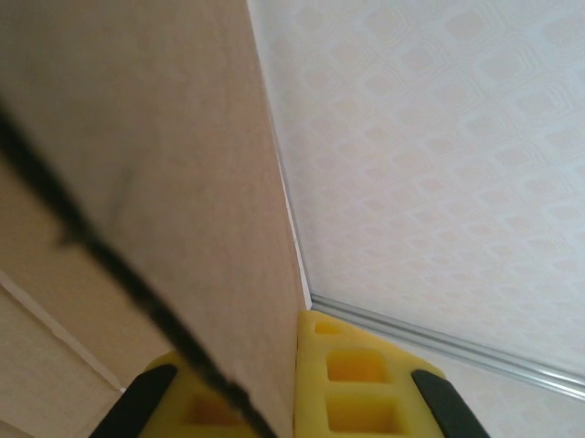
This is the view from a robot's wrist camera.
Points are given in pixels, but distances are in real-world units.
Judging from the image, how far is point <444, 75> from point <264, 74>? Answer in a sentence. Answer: My estimate is 7.7 inches.
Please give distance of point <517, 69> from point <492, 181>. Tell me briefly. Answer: Close to 5.2 inches.
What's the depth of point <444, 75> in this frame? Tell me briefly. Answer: Maybe 13.0 inches.
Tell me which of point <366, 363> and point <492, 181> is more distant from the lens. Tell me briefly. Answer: Probably point <492, 181>.
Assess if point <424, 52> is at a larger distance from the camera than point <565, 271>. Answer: nope
